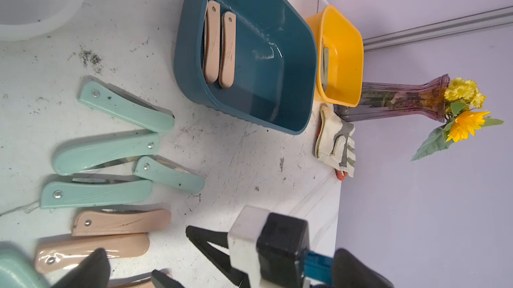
Input: From where this photo was taken, how far away is the teal storage box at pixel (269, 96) (inches)? Leave out the unit.
Output: 15.5
Input: do i go right to grab the teal storage box?
Output: yes
